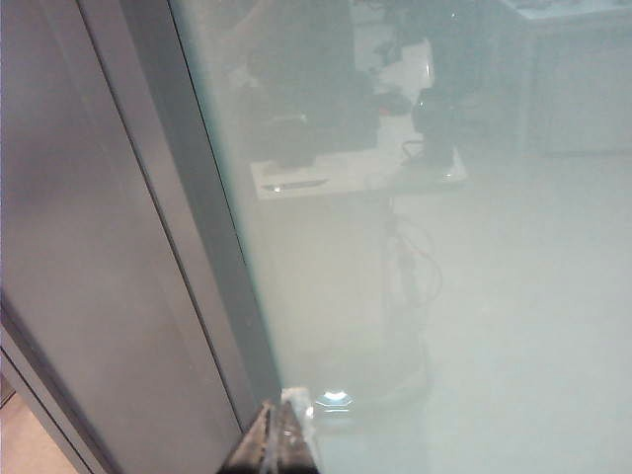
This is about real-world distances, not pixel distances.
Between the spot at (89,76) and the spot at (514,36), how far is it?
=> Approximately 28.5 cm
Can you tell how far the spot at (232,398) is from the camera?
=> Approximately 48.4 cm
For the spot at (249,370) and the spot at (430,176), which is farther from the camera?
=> The spot at (249,370)
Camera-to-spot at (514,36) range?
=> Approximately 29.8 cm
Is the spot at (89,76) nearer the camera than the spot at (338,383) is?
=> Yes
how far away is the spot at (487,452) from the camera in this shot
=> Approximately 55.1 cm
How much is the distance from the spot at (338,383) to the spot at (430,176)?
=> Approximately 28.7 cm
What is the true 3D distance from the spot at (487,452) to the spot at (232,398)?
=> Approximately 31.9 cm
